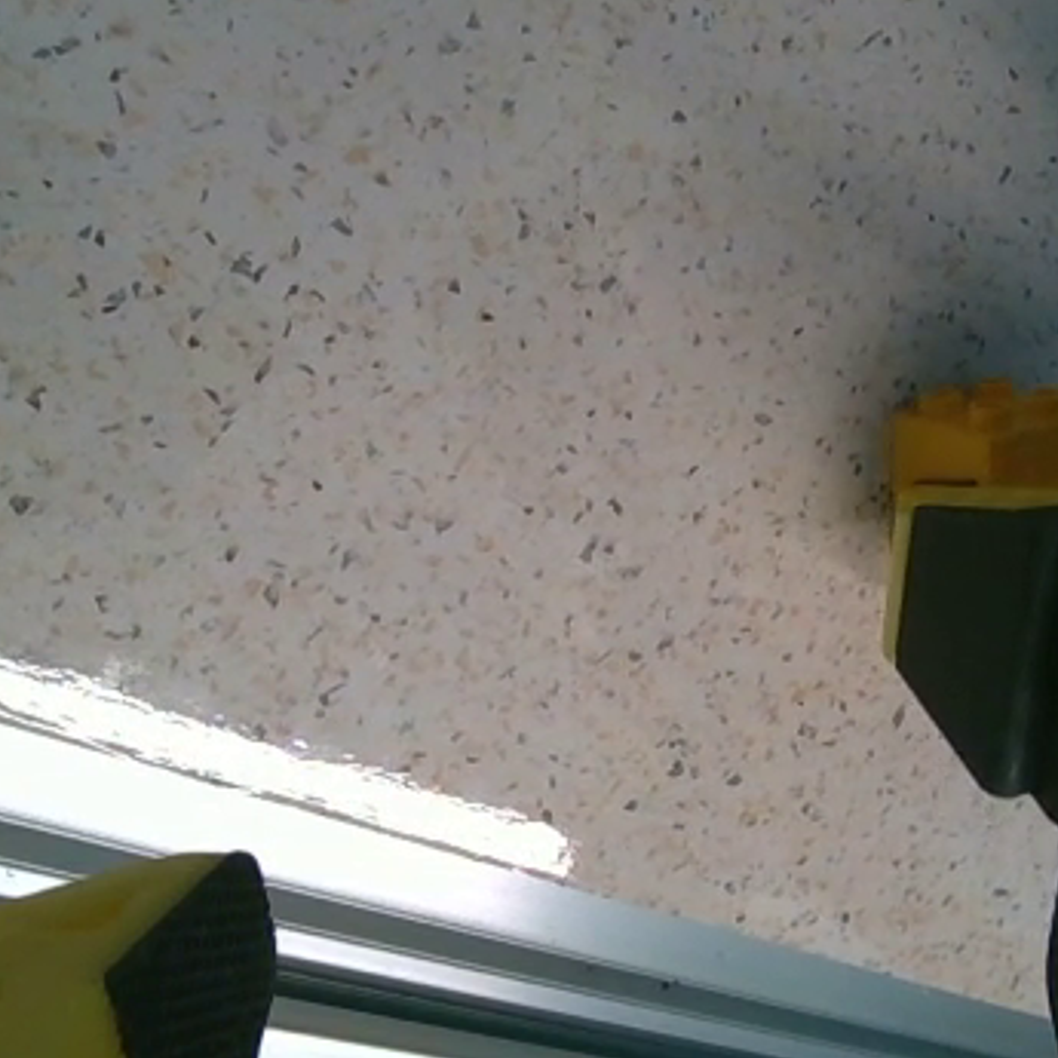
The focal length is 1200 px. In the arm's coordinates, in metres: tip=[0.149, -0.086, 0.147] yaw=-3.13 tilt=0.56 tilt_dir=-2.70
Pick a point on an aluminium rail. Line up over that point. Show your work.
Aluminium rail: at (584, 1035)
Where the gripper would land: (276, 504)
Offset right in the picture: about 0.059 m
Offset up in the picture: about -0.139 m
Picture right, in the arm's axes = (cos(yaw), sin(yaw)) = (cos(-3.13), sin(-3.13)) = (-1.000, -0.012)
Picture up, in the arm's axes = (-sin(yaw), cos(yaw)) = (0.012, -1.000)
Move = offset right * picture right + offset up * picture up = 0.059 * (-1.000, -0.012) + (-0.139) * (0.012, -1.000) = (-0.061, 0.138) m
New position = tip + move = (0.149, -0.086) + (-0.061, 0.138) = (0.088, 0.052) m
Length of the move = sqrt((-0.061)^2 + 0.138^2) = 0.151 m
Lined up to begin with (within 0.02 m)? 0.151 >= 0.02, so no
